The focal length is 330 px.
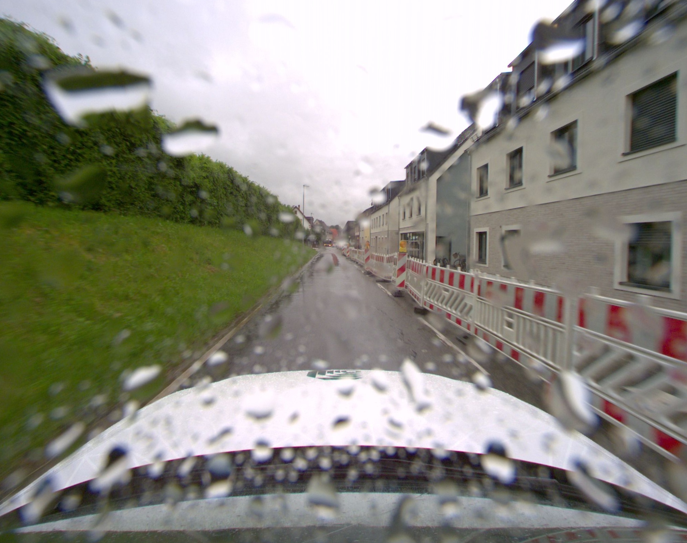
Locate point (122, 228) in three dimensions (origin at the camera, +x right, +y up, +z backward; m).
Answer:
(-4.86, 0.93, -6.98)

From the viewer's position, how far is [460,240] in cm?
2301

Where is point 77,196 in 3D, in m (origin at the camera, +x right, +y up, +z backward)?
(-6.42, 1.78, -7.54)

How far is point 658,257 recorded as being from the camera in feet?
23.4

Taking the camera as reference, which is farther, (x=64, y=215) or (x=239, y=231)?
(x=239, y=231)

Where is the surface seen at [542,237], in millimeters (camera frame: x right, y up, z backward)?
(6135, 1062, -10476)

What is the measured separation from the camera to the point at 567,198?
30.6 feet

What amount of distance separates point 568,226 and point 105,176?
12.7 meters

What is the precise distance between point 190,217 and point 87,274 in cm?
1043

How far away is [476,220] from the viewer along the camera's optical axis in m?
15.1

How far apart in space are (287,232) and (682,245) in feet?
136

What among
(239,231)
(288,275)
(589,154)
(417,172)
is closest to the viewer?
(589,154)

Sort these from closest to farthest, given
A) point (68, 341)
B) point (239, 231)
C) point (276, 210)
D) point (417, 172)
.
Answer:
point (68, 341) < point (239, 231) < point (417, 172) < point (276, 210)

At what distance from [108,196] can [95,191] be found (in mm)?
669

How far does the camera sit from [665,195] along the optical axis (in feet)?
21.9

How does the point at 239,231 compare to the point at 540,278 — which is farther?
the point at 239,231

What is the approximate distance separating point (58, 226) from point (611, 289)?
37.8 feet

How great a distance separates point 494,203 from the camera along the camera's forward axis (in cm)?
1344

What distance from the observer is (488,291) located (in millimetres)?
4858

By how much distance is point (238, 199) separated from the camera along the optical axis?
67.2 ft

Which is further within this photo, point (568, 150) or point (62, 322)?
point (568, 150)

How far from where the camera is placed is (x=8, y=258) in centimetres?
394

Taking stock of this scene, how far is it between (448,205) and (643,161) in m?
15.9
